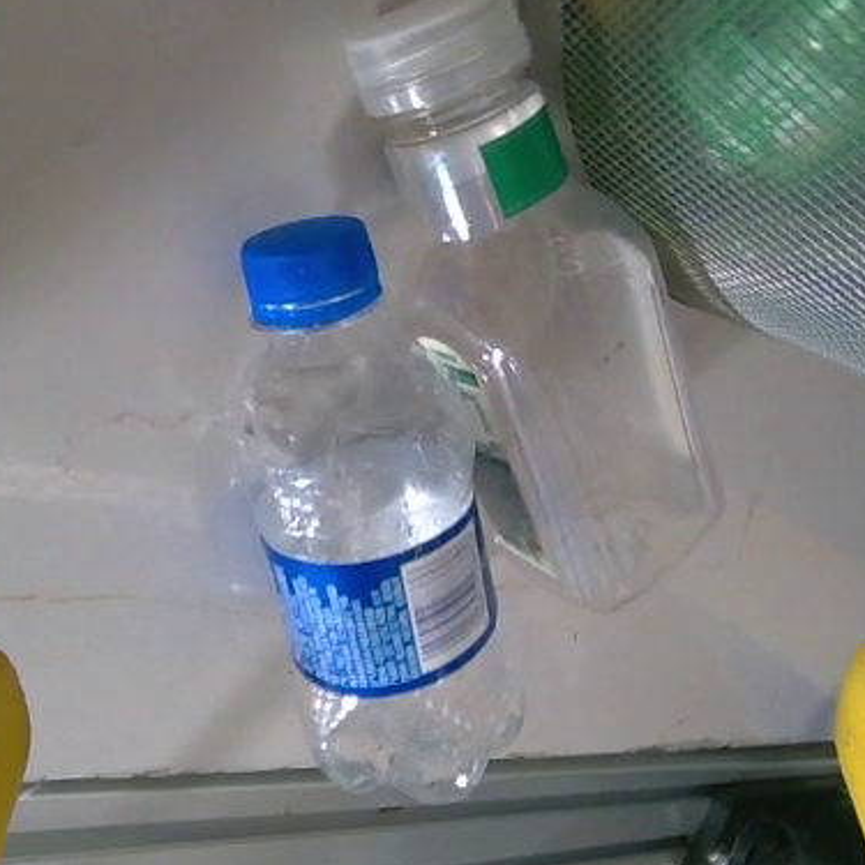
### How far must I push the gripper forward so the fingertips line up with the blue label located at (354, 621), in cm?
Estimated 9.8 cm.

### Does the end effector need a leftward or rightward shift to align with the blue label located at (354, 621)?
Left, as far as I can tell.

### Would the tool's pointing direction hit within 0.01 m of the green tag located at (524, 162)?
Nope

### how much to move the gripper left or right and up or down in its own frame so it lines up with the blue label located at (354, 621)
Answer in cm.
Move 1.7 cm to the left and 7.9 cm down.

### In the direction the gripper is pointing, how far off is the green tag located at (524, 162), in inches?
About 5.7 in.

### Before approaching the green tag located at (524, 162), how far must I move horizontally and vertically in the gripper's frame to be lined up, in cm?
The sideways and vertical offset from the gripper's axis to the green tag located at (524, 162) is 2.3 cm to the right and 2.0 cm up.

